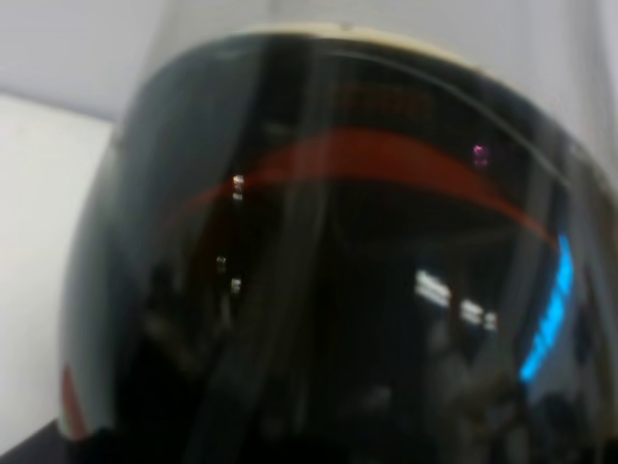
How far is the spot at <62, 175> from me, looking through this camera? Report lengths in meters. Approximately 0.479 meters.
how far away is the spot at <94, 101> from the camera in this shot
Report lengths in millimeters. I'd say 498 millimeters.
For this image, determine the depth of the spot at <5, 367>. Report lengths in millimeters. Roughly 365 millimeters.
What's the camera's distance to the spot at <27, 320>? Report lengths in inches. It's about 15.3 inches away.
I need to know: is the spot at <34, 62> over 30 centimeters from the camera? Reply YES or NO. YES
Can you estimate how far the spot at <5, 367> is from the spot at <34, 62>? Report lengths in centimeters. Best guess: 25.2 centimeters.
